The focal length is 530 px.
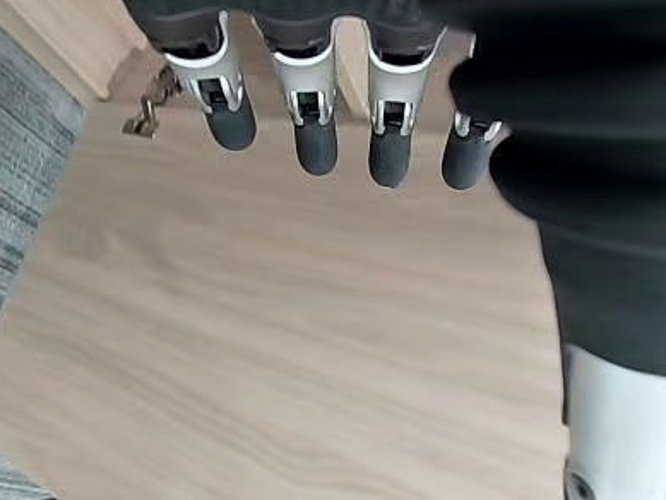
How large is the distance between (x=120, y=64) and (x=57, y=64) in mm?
72

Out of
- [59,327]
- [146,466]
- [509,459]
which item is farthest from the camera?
[59,327]

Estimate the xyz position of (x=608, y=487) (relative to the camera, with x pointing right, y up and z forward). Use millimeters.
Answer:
(41, -35, 76)

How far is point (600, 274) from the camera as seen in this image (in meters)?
0.062

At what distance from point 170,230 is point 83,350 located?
6.21 inches

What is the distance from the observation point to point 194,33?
13.6 centimetres

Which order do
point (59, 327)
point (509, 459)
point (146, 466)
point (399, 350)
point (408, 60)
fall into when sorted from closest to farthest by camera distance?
point (408, 60)
point (509, 459)
point (399, 350)
point (146, 466)
point (59, 327)

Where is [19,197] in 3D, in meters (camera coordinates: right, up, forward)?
(-0.390, 0.063, 0.693)

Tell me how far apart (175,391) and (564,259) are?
488 mm

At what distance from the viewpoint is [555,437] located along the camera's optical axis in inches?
13.86

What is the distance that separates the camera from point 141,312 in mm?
553

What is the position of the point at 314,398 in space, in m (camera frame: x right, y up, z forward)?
(-0.016, -0.124, 0.437)

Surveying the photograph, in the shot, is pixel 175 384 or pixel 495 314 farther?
pixel 175 384

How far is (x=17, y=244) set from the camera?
2.299ft

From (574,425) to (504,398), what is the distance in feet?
1.038

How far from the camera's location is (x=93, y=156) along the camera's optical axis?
0.666 m

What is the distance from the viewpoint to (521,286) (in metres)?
0.395

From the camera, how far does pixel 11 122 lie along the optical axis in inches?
26.36

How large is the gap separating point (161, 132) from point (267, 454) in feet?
1.254

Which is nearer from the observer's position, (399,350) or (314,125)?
(314,125)

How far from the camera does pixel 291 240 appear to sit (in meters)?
0.500

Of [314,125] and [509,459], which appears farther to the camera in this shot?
[509,459]

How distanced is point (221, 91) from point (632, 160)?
13.7cm
